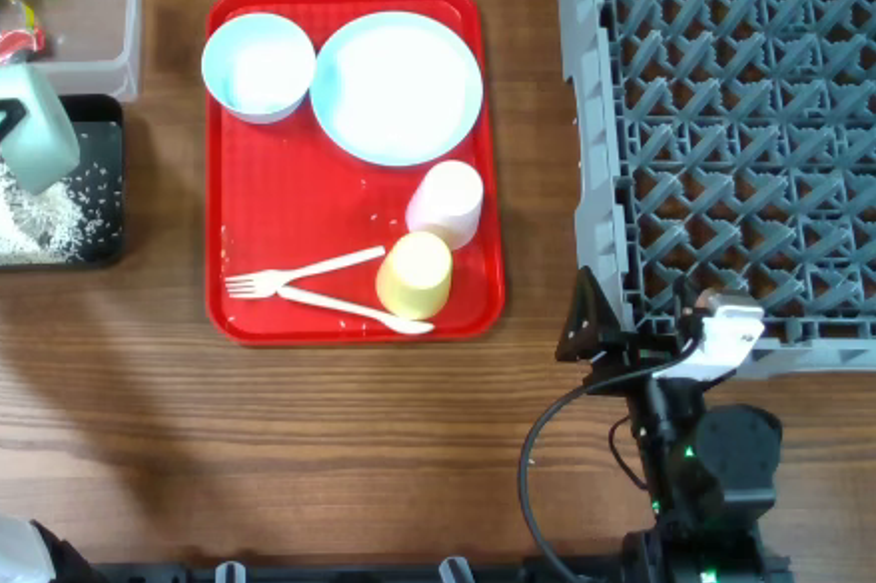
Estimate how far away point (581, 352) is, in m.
0.719
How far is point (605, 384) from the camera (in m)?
0.728
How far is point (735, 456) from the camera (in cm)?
60.2
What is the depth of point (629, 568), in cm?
70.3
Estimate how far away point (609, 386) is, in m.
0.732
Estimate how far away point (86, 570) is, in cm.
73.1
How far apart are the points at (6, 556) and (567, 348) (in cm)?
45.1
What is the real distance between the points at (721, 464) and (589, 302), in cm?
17.3
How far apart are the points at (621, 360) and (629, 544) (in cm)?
15.3
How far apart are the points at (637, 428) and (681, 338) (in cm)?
11.8
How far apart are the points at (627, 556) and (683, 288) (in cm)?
23.2
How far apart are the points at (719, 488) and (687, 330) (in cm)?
21.6
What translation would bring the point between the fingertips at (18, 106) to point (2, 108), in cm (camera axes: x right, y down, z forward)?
-1.0, 0.3, -0.8
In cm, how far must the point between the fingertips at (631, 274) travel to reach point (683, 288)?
4.9
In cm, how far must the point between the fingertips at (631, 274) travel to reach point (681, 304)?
5.3
